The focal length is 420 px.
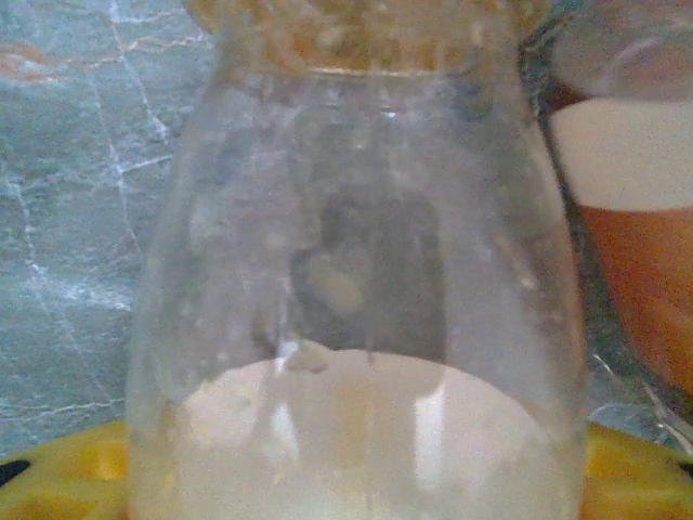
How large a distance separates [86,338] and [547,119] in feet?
0.328

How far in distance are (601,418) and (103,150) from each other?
0.124m

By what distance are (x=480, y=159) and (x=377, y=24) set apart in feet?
0.095

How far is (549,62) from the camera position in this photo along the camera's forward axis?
74 mm

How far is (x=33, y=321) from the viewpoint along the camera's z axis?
0.083 meters

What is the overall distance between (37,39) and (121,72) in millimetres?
13

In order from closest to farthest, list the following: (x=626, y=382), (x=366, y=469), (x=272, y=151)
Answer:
(x=366, y=469) → (x=272, y=151) → (x=626, y=382)

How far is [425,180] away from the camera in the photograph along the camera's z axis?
0.232 ft

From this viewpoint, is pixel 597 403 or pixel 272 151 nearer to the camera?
pixel 272 151

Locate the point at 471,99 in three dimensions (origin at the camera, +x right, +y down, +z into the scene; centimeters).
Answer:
(2.1, -2.8, 7.5)

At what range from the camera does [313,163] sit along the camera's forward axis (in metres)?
0.068

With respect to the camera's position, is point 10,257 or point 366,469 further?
point 10,257

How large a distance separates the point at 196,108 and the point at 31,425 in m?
0.076

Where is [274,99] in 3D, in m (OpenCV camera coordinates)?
(-0.013, -0.026, 0.071)

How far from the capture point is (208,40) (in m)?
0.070

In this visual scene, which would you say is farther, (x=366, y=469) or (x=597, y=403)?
(x=597, y=403)

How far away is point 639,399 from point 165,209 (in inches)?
4.56

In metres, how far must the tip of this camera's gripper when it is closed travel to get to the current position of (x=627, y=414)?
0.069

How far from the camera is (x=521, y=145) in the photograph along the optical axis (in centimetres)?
7.8

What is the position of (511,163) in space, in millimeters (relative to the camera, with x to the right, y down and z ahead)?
(29, -17, 77)

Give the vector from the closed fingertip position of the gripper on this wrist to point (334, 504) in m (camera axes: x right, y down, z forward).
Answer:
(-0.002, -0.007, -0.045)

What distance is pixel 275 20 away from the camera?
0.214ft

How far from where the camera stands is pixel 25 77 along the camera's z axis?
0.069m

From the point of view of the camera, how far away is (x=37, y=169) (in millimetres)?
74

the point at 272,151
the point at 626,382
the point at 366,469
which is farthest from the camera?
the point at 626,382

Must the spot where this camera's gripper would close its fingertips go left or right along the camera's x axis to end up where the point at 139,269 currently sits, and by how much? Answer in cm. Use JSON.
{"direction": "left", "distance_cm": 4.1}
